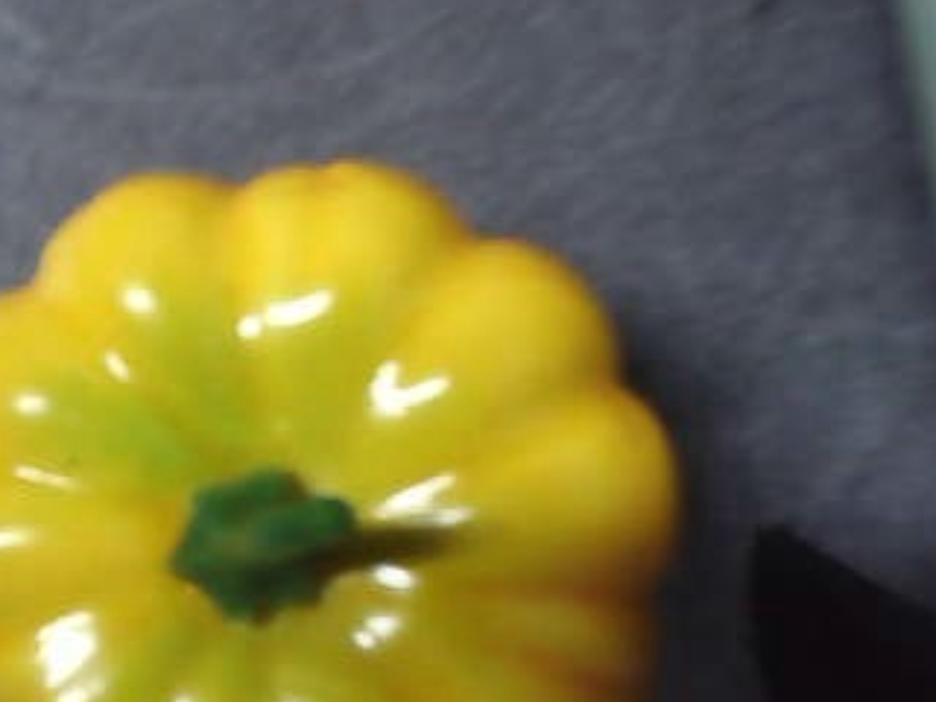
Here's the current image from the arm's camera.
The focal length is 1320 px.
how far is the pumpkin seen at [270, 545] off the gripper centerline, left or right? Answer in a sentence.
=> The left/right gap between the gripper fingers and the pumpkin seen at [270, 545] measures 0.3 centimetres to the left.
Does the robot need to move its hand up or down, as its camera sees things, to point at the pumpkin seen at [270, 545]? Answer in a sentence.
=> Per the wrist feed, pointing the jaws at the pumpkin seen at [270, 545] needs a move up.
